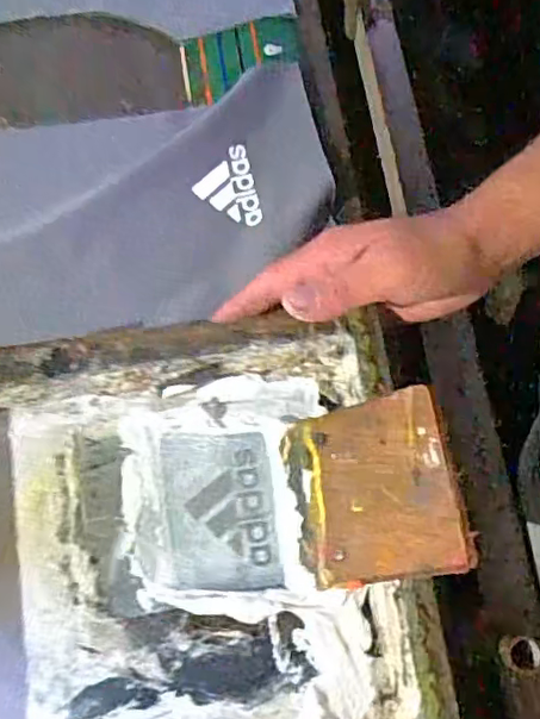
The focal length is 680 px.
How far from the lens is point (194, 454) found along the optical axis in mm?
440

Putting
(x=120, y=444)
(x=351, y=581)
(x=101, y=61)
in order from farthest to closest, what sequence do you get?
(x=101, y=61) → (x=120, y=444) → (x=351, y=581)

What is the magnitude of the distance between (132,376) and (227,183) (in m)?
0.211

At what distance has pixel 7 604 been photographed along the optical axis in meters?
0.392

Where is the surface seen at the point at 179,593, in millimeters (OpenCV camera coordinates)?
(-55, 142, 408)

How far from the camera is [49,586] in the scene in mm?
399

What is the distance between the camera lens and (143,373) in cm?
42.4

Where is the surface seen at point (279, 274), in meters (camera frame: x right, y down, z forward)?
(0.006, -0.052, 0.427)

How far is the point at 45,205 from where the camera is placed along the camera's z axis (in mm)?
557

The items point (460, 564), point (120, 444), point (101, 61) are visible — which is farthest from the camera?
point (101, 61)

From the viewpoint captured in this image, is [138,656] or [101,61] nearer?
[138,656]

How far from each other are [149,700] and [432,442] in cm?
21.8

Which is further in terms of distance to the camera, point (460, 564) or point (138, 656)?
point (138, 656)

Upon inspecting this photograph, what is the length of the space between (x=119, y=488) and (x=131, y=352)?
8.7 centimetres

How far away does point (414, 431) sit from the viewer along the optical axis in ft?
1.244

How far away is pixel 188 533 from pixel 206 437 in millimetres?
63

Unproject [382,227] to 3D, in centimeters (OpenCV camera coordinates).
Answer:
(6.5, -7.6, 39.9)

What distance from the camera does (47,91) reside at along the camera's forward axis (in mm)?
588

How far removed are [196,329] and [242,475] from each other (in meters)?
0.099

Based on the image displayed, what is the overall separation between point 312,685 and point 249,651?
1.66 inches

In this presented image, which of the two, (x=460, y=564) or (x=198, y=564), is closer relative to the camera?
(x=460, y=564)

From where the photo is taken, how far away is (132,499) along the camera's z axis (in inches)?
16.79

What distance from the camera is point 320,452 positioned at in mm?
416
